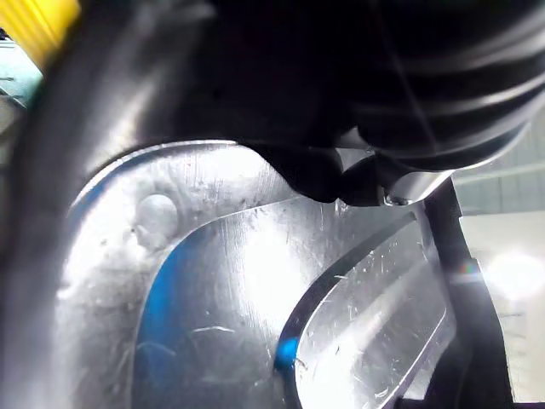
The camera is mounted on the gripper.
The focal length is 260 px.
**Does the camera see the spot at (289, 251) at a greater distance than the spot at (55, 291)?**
yes

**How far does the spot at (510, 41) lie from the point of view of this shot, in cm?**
It's roughly 6.1 cm from the lens.

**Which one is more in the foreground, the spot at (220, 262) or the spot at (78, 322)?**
The spot at (78, 322) is nearer the lens.

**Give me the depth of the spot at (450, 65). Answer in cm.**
The depth is 7.0 cm.

